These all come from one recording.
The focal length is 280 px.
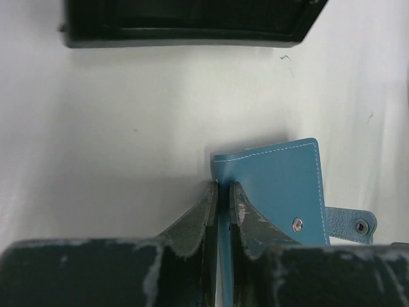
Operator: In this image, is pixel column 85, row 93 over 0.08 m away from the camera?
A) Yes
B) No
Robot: A) Yes
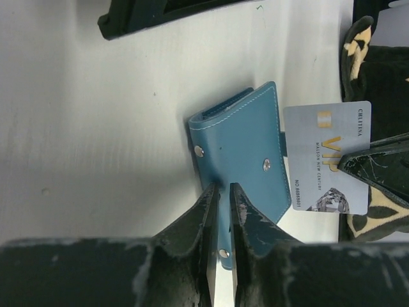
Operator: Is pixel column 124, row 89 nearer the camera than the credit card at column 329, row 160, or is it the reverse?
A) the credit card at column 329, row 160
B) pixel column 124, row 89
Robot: B) pixel column 124, row 89
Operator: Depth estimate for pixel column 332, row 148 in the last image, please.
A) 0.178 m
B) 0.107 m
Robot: A) 0.178 m
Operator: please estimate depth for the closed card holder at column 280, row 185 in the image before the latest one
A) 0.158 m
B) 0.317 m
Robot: A) 0.158 m
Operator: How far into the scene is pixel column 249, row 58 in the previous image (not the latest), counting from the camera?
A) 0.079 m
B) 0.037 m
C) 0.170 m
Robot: C) 0.170 m
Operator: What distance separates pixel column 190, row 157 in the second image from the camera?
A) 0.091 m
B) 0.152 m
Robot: B) 0.152 m
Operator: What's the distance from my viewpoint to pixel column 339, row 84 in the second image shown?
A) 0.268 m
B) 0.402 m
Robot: B) 0.402 m
